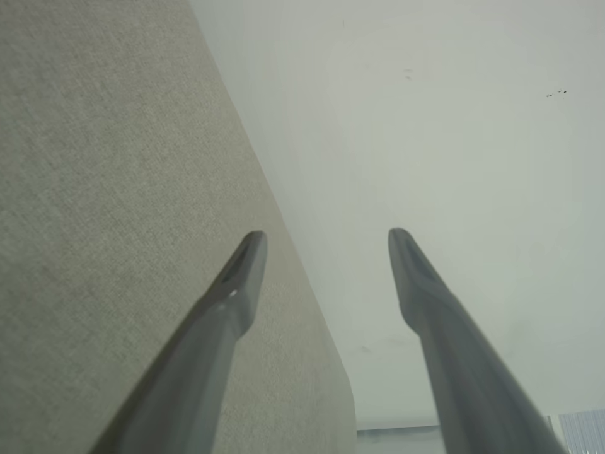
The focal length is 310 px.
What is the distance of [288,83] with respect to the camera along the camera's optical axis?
0.555 metres

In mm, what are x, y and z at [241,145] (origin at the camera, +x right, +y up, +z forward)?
(-74, 99, 384)

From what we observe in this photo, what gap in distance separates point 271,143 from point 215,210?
1.189ft

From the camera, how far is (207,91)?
329 millimetres

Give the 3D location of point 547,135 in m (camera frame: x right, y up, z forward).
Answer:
(0.472, 0.177, 0.529)

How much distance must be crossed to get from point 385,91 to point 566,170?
41.2cm

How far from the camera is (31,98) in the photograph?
0.160m

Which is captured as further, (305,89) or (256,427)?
(305,89)

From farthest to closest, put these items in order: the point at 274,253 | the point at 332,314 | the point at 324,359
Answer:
the point at 332,314
the point at 324,359
the point at 274,253

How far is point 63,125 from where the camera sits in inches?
6.87

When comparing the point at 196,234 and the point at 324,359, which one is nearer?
the point at 196,234

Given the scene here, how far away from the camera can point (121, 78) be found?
21.7cm

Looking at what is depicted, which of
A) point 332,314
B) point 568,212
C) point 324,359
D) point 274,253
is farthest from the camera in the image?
point 332,314

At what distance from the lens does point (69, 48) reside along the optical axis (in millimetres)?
183

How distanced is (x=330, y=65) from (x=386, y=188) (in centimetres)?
26.4

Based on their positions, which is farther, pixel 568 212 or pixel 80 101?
pixel 568 212

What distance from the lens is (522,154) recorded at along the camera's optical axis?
0.555 meters

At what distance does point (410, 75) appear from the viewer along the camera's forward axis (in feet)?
1.689

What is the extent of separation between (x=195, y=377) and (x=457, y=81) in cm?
60.6

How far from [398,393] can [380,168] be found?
857mm

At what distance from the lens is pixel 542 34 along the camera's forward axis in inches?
17.50

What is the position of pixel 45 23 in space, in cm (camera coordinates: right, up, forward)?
(-14.0, 11.1, 17.1)

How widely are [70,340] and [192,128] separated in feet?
0.623
